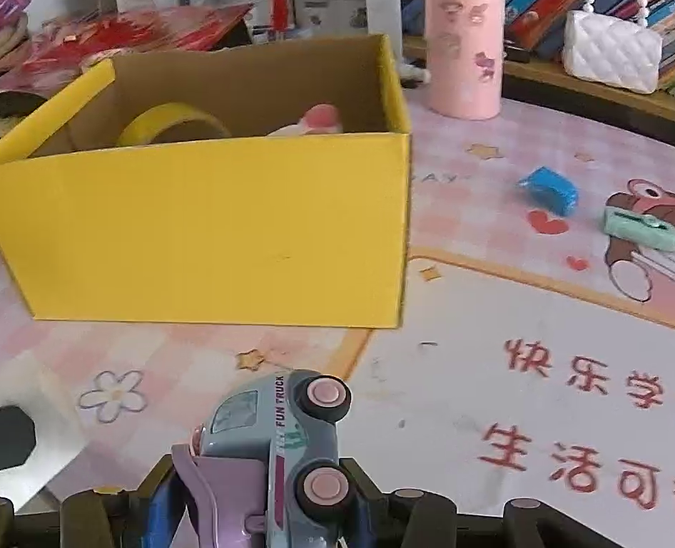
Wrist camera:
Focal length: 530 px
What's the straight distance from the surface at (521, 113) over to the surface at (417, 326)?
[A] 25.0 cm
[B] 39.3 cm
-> [B] 39.3 cm
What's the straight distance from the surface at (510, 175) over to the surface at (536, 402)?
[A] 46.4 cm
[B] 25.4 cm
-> [B] 25.4 cm
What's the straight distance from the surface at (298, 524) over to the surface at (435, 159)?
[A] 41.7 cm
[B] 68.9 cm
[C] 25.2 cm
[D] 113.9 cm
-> [A] 41.7 cm
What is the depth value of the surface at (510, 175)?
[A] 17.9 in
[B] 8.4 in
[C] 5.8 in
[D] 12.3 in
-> [A] 17.9 in
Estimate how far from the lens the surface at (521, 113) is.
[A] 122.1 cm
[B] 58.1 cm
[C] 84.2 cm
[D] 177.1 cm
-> [B] 58.1 cm
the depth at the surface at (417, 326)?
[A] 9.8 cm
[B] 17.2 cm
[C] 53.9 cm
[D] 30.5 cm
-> [D] 30.5 cm
